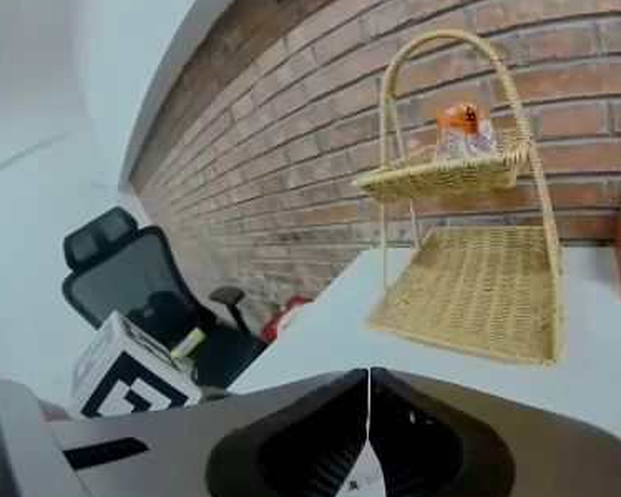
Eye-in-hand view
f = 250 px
In camera coordinates, the spot at pixel (x=256, y=353) has a depth of 0.952 meters.
The spot at pixel (x=576, y=354) appears at a camera distance of 0.160 meters.
Going straight from the spot at pixel (x=256, y=353) to the spot at pixel (x=576, y=354) covers 0.976 meters.
Measured from the camera, the spot at pixel (x=246, y=44) is 0.551 meters away.
The spot at pixel (x=301, y=35) is at a depth of 0.446 meters.
The spot at pixel (x=146, y=251) appears at a camera distance of 1.132 meters.
